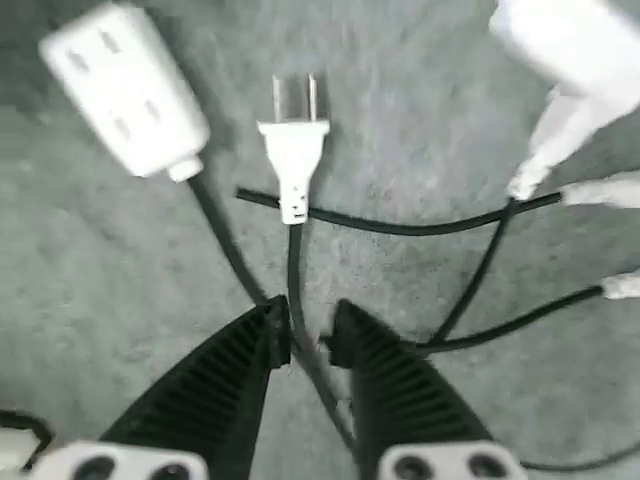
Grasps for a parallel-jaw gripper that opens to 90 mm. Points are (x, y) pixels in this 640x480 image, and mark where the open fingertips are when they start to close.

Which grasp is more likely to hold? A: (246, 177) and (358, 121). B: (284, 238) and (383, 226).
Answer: A

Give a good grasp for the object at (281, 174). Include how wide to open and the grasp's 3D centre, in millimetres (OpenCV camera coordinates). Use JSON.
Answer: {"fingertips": [[247, 178], [361, 153]], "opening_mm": 44, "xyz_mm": [-10, -28, 171]}

